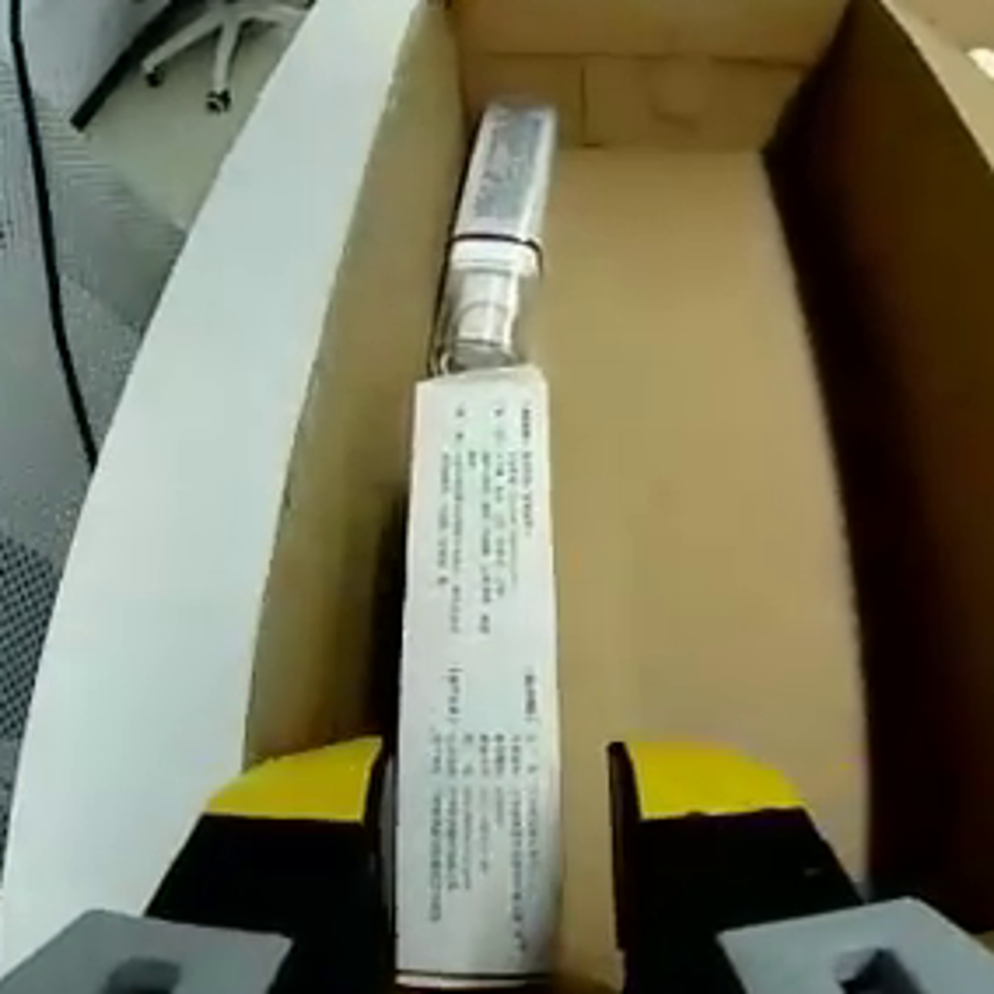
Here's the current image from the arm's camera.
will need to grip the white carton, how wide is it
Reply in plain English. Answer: It measures about 1.0 in.
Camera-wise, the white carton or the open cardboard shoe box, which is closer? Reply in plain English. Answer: The white carton.
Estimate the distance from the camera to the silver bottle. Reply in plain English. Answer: About 8.8 in from the camera.
